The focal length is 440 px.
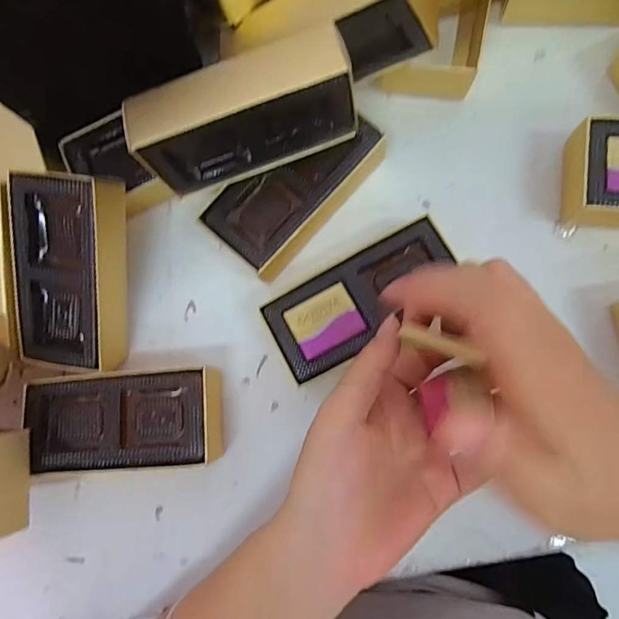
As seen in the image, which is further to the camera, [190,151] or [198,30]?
[198,30]

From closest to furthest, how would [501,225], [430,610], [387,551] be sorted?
[387,551] < [501,225] < [430,610]

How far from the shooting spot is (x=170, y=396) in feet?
0.873

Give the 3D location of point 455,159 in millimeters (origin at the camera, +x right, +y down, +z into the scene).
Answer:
(95, -97, 285)

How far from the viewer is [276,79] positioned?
218 millimetres

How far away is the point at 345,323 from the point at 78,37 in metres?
0.231

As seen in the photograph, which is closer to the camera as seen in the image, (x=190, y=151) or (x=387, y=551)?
(x=387, y=551)

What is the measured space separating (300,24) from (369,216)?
114 mm

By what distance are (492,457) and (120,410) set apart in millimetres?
213

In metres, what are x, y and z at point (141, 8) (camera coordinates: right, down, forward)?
(-0.105, -0.188, 0.274)

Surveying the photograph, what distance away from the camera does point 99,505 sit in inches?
11.31

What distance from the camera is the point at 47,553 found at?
0.283m

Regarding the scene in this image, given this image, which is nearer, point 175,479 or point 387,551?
point 387,551

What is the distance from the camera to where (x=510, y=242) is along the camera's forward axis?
0.276 metres

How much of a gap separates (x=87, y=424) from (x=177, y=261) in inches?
4.59

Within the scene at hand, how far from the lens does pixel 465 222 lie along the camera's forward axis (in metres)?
0.282

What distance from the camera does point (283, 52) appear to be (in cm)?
22.3

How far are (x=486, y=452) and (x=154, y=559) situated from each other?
0.776 feet

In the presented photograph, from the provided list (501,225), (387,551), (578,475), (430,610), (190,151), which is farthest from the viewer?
(430,610)

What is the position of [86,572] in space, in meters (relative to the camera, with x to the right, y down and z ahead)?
(-0.143, 0.168, 0.281)

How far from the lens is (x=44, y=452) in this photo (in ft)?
0.857

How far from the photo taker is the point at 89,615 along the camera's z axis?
0.278 meters

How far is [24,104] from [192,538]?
0.279 meters
